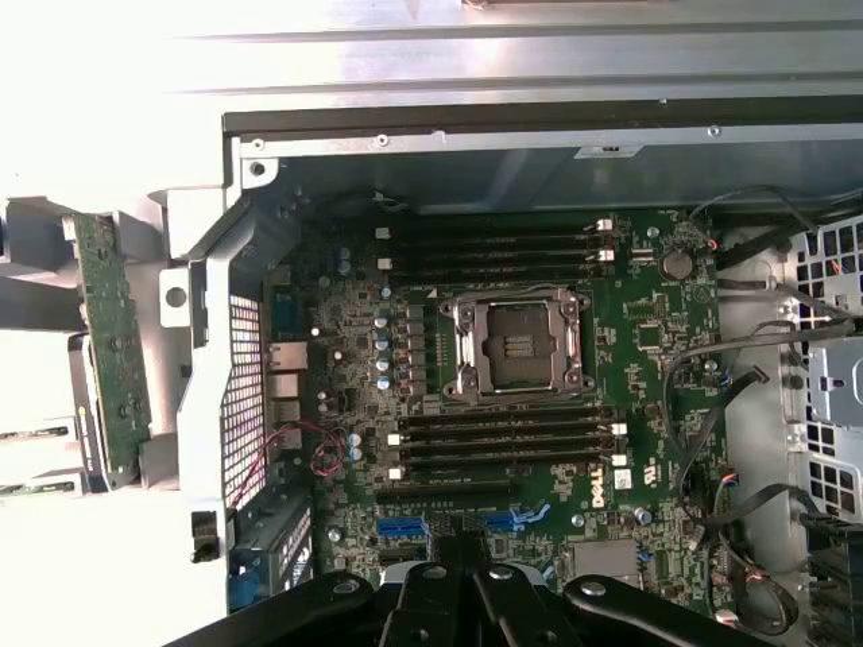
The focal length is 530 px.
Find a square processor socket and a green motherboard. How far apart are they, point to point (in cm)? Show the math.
Square processor socket: at (515, 344), depth ≈ 36.0 cm
Green motherboard: at (634, 339), depth ≈ 36.5 cm
Gap in the image plane ≈ 8.3 cm
Depth gap = 36.5 − 36.0 = 0.5 cm
Straight-line distance = √(gap in the image plane² + depth gap²) = √(8.3² + 0.5²) = 8.3 cm
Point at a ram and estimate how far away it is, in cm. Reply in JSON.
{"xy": [34, 434], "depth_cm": 34.6}
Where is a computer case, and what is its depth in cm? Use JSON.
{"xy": [540, 124], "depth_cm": 22.8}
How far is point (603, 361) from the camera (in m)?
0.364
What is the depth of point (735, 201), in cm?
35.4
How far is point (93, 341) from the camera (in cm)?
29.3
